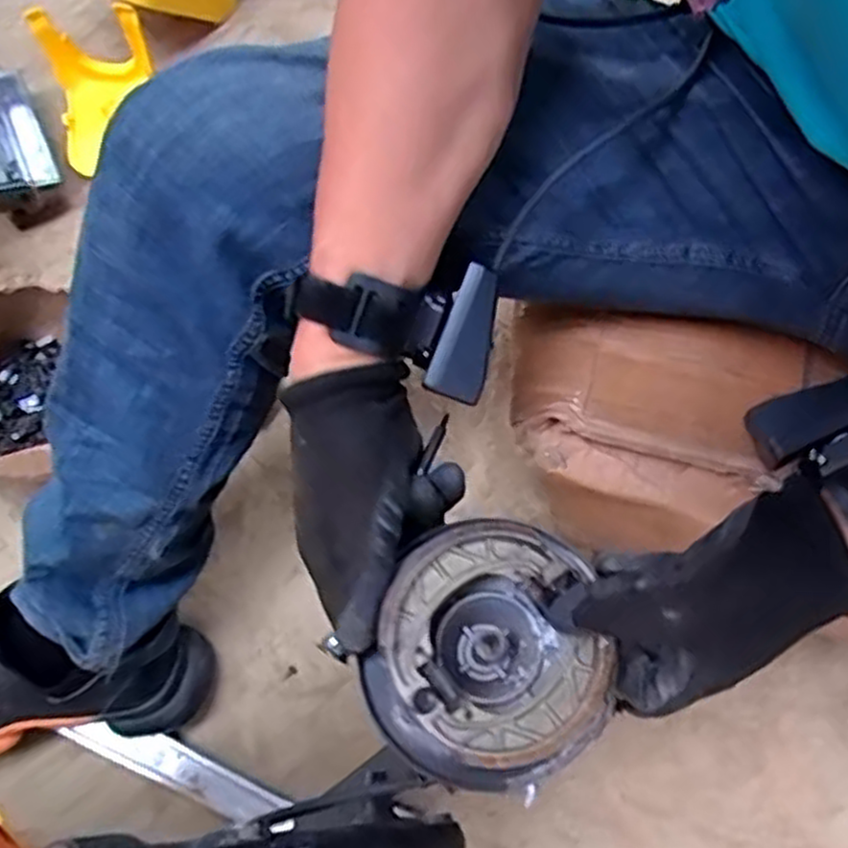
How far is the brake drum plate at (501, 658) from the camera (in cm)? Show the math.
Edge pixels: (486, 519), (486, 792)
Real span ≈ 13.2 cm
Span in pixels = 792 − 519 = 273 px
Focal length ≈ 760 px
Distance from the camera = focal length × real span / span in pixels = 760 × 13.2 / 273 = 36.7 cm
